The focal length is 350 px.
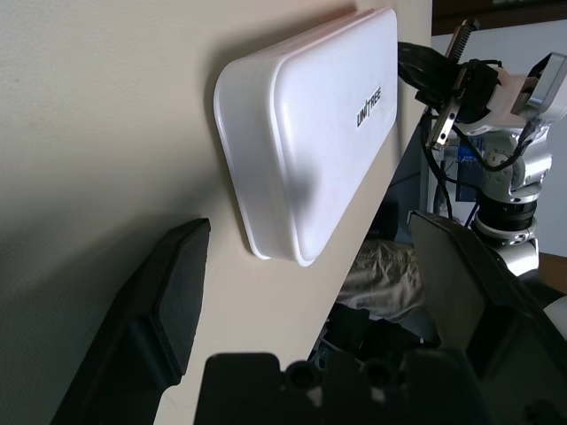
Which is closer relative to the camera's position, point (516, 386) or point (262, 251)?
point (516, 386)

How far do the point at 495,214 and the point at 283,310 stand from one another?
0.37 m

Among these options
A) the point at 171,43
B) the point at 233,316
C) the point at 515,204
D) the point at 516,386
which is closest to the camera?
the point at 516,386

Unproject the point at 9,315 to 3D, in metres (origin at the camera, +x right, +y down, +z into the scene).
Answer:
(-0.066, 0.024, 0.082)

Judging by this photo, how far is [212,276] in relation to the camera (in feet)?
0.45

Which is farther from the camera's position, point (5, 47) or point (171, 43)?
point (171, 43)

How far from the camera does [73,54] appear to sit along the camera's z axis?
0.280ft

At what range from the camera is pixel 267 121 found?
114 millimetres

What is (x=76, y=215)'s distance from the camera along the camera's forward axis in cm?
9.3

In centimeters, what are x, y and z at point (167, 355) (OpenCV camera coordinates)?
(-2.8, 3.4, 8.3)

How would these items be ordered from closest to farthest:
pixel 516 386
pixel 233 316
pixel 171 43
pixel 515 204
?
pixel 516 386
pixel 171 43
pixel 233 316
pixel 515 204

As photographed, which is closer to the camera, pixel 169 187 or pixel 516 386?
pixel 516 386

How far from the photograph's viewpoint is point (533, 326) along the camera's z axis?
0.07 m

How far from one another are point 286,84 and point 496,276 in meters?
0.08

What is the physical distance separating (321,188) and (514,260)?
1.390 feet

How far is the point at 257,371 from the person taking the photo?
0.201 ft

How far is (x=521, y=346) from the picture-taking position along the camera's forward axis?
0.07 meters

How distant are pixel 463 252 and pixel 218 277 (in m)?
0.09

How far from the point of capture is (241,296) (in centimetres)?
15.7

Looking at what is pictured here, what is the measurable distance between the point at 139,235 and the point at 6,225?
0.122 feet

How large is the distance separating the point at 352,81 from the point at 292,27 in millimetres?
44

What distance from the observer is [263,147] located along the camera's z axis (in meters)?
0.12

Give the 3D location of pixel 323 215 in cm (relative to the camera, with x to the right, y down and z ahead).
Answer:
(1.7, 0.1, 15.2)
